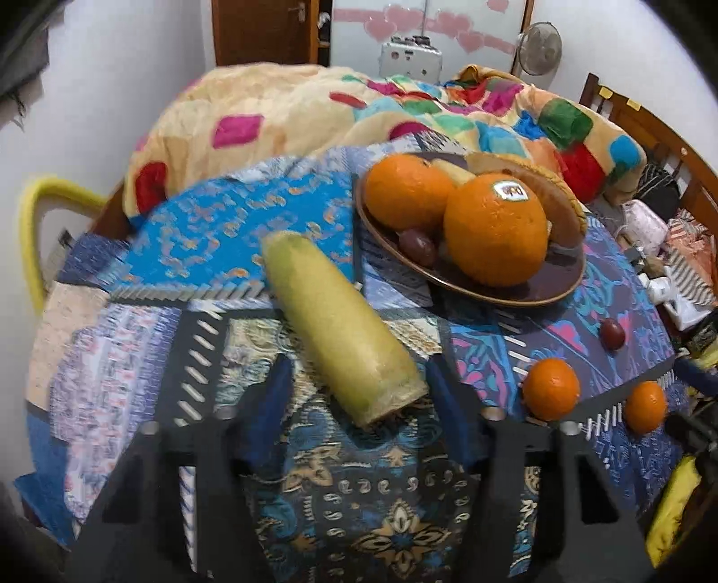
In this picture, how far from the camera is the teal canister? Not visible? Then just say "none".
none
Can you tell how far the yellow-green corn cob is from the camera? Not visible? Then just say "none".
Somewhere near 11.2 centimetres.
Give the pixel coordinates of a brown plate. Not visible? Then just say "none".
[557, 286]
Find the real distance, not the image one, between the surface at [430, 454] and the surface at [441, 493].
Roughly 2.1 centimetres in a straight line.
